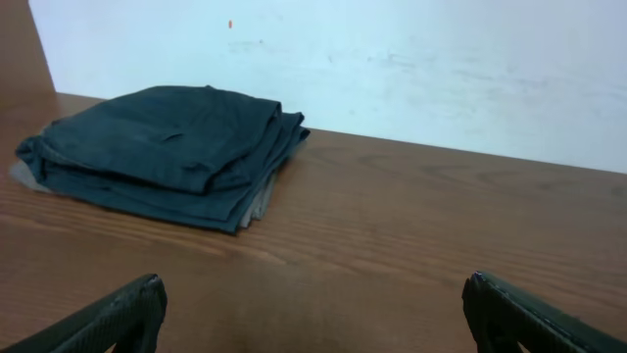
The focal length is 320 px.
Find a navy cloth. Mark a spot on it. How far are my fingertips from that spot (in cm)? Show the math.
Where the fingertips would meet: at (312, 290), depth ≈ 9.5 cm
Navy cloth: at (168, 155), depth ≈ 35.3 cm
Forward = object depth - fingertip depth = 35.3 - 9.5 = 25.8 cm
Right of the fingertips ≈ -16.2 cm
Down from the fingertips ≈ -5.8 cm
Distance = sqrt(forward^2 + right^2 + down^2) = sqrt(25.8^2 + (-16.2)^2 + (-5.8)^2) = 31.0 cm
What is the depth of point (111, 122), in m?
0.41
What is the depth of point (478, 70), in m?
0.53
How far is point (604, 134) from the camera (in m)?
0.57
